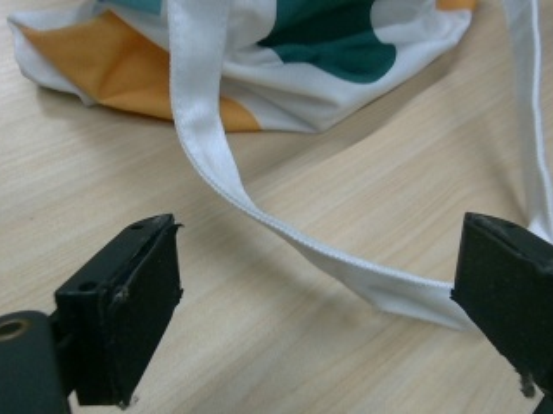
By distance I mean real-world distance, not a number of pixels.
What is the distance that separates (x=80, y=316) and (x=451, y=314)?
136 millimetres

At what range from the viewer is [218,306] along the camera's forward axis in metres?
0.149

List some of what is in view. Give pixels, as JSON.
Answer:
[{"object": "strap", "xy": [208, 145]}]

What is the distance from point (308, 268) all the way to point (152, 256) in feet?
0.300

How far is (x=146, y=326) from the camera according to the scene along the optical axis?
78 millimetres

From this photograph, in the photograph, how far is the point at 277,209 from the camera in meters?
0.181

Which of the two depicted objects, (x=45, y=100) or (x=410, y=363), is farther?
(x=45, y=100)

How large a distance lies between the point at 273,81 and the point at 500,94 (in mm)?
175

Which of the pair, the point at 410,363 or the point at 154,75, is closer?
the point at 410,363

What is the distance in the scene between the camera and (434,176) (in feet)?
0.671

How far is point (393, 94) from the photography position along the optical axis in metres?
0.249

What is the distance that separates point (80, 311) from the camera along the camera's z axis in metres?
0.063

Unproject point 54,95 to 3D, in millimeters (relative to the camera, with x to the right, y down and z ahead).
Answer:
(-126, -63, 216)

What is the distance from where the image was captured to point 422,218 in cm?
18.5

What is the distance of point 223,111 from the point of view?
208 millimetres

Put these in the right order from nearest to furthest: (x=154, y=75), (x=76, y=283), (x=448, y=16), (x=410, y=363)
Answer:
(x=76, y=283), (x=410, y=363), (x=154, y=75), (x=448, y=16)

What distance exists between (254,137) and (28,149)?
0.114 meters

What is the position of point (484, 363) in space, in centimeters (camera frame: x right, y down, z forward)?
(8.2, 6.1, 14.4)
